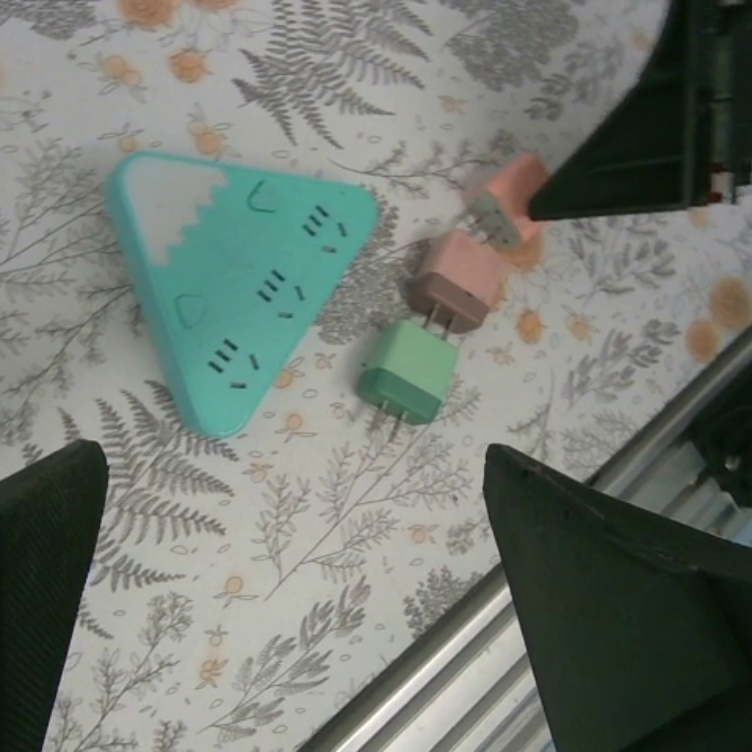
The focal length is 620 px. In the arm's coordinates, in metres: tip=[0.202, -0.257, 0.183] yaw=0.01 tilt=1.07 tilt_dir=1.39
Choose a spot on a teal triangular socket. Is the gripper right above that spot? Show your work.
Teal triangular socket: at (238, 289)
Spot straight below the gripper: (189, 468)
Gap right in the picture ≈ 0.015 m
Gap up in the picture ≈ 0.083 m
Picture right, in the arm's axes = (cos(yaw), sin(yaw)) = (cos(0.01), sin(0.01)) = (1.000, 0.010)
Picture up, in the arm's axes = (-sin(yaw), cos(yaw)) = (-0.010, 1.000)
Move = gap right × picture right + gap up × picture up = 0.015 × (1.000, 0.010) + 0.083 × (-0.010, 1.000) = (0.014, 0.083) m
Target = tip + move = (0.202, -0.257) + (0.014, 0.083) = (0.216, -0.174) m
Length of the move = √(0.014² + 0.083²) = 0.084 m
Lined up (within 0.02 m)? 0.084 ≥ 0.02, so no
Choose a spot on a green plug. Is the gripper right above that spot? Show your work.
Green plug: at (401, 368)
Spot straight below the gripper: (189, 468)
Gap right in the picture ≈ 0.106 m
Gap up in the picture ≈ 0.052 m
Picture right, in the arm's axes = (cos(yaw), sin(yaw)) = (cos(0.01), sin(0.01)) = (1.000, 0.010)
Picture up, in the arm's axes = (-sin(yaw), cos(yaw)) = (-0.010, 1.000)
Move = gap right × picture right + gap up × picture up = 0.106 × (1.000, 0.010) + 0.052 × (-0.010, 1.000) = (0.105, 0.053) m
Target = tip + move = (0.202, -0.257) + (0.105, 0.053) = (0.307, -0.204) m
Length of the move = √(0.105² + 0.053²) = 0.118 m
Lined up (within 0.02 m)? 0.118 ≥ 0.02, so no
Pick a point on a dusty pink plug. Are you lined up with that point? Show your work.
Dusty pink plug: at (459, 282)
Spot straight below the gripper: (189, 468)
Gap right in the picture ≈ 0.141 m
Gap up in the picture ≈ 0.101 m
Picture right, in the arm's axes = (cos(yaw), sin(yaw)) = (cos(0.01), sin(0.01)) = (1.000, 0.010)
Picture up, in the arm's axes = (-sin(yaw), cos(yaw)) = (-0.010, 1.000)
Move = gap right × picture right + gap up × picture up = 0.141 × (1.000, 0.010) + 0.101 × (-0.010, 1.000) = (0.140, 0.102) m
Target = tip + move = (0.202, -0.257) + (0.140, 0.102) = (0.342, -0.155) m
Length of the move = √(0.140² + 0.102²) = 0.173 m
Lined up (within 0.02 m)? 0.173 ≥ 0.02, so no
